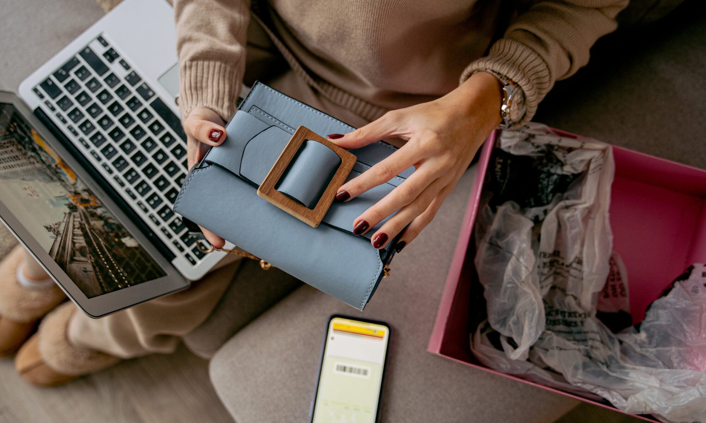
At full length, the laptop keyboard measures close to 28.0 centimeters.
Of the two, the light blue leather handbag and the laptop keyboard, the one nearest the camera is the light blue leather handbag.
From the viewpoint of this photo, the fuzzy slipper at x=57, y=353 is 75.8 centimeters away.
